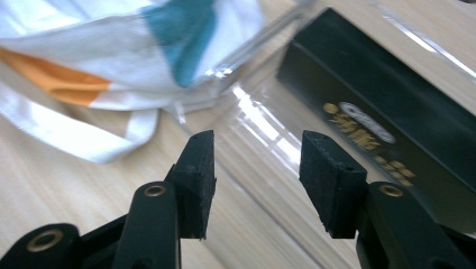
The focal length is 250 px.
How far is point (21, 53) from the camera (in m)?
0.162
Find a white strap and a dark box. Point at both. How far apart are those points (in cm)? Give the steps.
White strap: at (76, 137), depth ≈ 16.5 cm
Dark box: at (406, 126), depth ≈ 15.7 cm
Gap in the image plane ≈ 21.9 cm
Depth gap = 16.5 − 15.7 = 0.8 cm
Total distance = √(gap in the image plane² + depth gap²) = √(21.9² + 0.8²) = 21.9 cm
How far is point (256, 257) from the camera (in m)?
0.179
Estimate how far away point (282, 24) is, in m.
0.158
